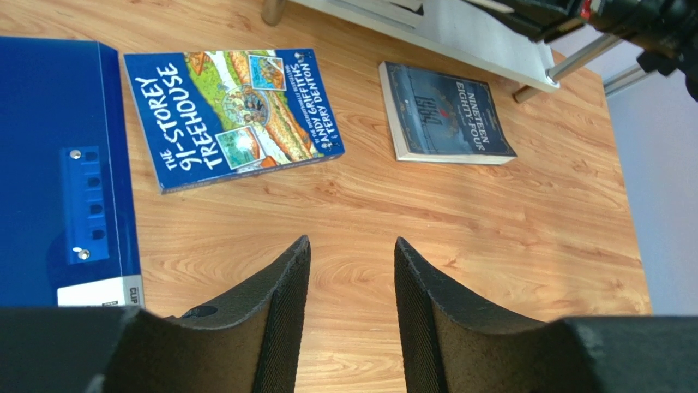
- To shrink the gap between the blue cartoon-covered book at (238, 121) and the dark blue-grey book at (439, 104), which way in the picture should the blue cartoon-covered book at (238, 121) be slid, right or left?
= right
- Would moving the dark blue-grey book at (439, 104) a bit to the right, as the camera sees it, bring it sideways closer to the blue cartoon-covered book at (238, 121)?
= no
